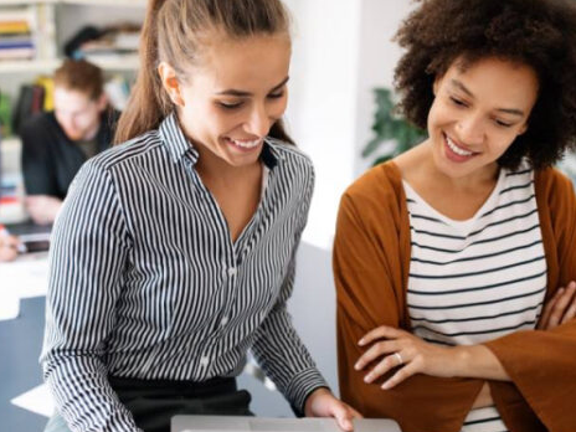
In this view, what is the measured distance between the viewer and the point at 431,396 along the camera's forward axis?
144 centimetres

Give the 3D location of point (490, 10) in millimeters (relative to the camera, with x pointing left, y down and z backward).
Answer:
(-371, -376, -1506)

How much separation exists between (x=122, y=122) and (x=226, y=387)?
50 cm

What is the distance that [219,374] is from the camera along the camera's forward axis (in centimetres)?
141

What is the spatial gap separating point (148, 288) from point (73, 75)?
221 cm

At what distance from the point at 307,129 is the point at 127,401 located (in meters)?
4.00

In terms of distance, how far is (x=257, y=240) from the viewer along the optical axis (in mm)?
1366

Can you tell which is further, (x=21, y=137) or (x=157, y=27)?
(x=21, y=137)

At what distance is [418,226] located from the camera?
4.96ft

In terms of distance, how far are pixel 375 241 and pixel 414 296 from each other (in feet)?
0.41

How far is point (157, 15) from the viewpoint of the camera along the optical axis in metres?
1.31

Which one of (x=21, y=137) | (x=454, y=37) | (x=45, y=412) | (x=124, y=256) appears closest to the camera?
(x=124, y=256)

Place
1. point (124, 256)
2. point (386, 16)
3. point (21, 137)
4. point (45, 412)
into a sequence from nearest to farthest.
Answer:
point (124, 256) → point (45, 412) → point (21, 137) → point (386, 16)

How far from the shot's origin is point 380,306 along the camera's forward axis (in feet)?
4.77

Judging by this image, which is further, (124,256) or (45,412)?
(45,412)

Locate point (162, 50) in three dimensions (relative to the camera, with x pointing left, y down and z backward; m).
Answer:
(0.20, -0.26, -1.27)

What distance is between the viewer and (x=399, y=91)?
1.67m

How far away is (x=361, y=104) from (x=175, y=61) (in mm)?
3595

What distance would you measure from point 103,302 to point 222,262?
0.67ft

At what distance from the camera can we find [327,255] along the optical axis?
2.80 m

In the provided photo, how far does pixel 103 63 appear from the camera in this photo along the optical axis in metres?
4.55

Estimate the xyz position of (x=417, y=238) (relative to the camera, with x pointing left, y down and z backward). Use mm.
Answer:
(-238, 42, -1502)

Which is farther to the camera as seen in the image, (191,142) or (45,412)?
(45,412)
